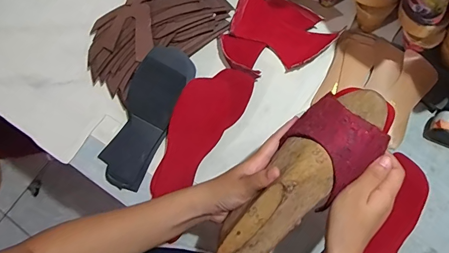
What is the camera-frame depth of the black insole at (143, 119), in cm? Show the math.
Opposite edges: (177, 49), (109, 183)
Real size across the line of sight: about 23.7 cm
Size in pixels = sqrt((177 - 109)^2 + (183 - 49)^2) = 150 px
Focal length: about 370 px
Distance = focal length * real size / size in pixels = 370 * 23.7 / 150 = 58.5 cm
